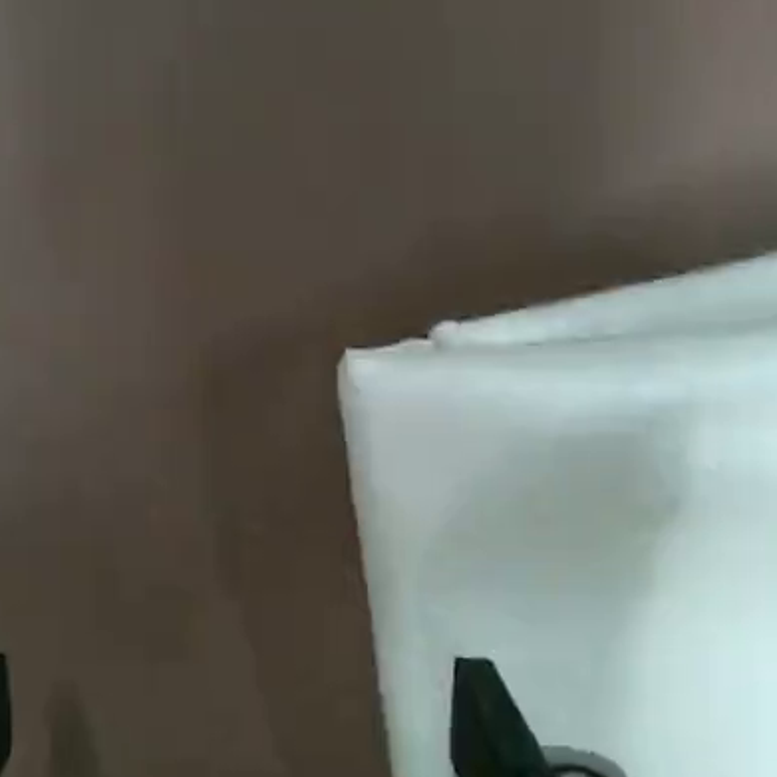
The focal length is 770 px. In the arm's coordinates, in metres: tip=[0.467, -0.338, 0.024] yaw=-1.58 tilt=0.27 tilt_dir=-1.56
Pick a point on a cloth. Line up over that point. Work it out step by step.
Cloth: at (632, 493)
Going straight down, the gripper lands at: (216, 632)
Gap right in the image ≈ 0.083 m
Gap up in the image ≈ 0.034 m
Image right, in the arm's axes = (cos(yaw), sin(yaw)) = (cos(-1.58), sin(-1.58)) = (-0.009, -1.000)
Image up, in the arm's axes = (-sin(yaw), cos(yaw)) = (1.000, -0.009)
Move = gap right * image right + gap up * image up = 0.083 * (-0.009, -1.000) + 0.034 * (1.000, -0.009) = (0.033, -0.083) m
New position = tip + move = (0.467, -0.338) + (0.033, -0.083) = (0.500, -0.421) m
Distance to move = sqrt(0.033^2 + (-0.083)^2) = 0.089 m
Lined up before moving (within 0.02 m)? 0.089 >= 0.02, so no
